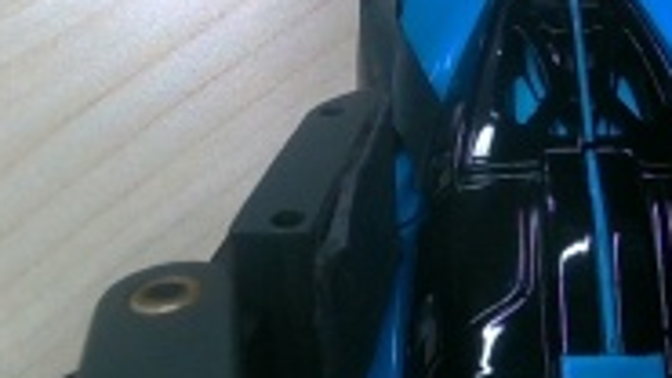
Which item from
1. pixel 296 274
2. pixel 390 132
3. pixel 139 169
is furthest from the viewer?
pixel 139 169

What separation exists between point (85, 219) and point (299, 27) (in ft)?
0.173

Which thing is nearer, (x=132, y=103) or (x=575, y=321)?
(x=575, y=321)

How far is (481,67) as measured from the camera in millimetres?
96

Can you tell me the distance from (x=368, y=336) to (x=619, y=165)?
32mm

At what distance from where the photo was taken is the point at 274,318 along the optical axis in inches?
2.91

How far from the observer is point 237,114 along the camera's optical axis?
15.1cm

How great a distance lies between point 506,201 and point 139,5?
109 millimetres

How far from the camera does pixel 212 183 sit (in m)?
0.144

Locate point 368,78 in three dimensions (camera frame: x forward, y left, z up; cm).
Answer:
(11.2, -0.5, 1.6)

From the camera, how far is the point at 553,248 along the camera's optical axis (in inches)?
3.12

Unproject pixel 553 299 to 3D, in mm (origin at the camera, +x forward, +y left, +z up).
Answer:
(77, -21, -11)

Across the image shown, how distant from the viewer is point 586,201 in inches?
3.18

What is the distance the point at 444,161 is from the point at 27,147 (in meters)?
0.090

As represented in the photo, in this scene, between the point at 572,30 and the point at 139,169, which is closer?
the point at 572,30

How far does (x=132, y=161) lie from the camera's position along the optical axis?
148mm

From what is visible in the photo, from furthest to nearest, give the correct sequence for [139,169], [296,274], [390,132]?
[139,169], [390,132], [296,274]

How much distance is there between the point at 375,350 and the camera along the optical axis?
0.275 feet

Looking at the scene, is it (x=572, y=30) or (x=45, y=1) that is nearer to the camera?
(x=572, y=30)

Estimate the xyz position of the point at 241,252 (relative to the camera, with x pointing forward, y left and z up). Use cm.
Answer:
(7.4, 0.8, -0.5)

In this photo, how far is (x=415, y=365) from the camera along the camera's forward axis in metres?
0.082

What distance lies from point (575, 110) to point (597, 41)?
0.012 meters

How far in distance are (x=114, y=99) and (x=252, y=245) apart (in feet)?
0.300
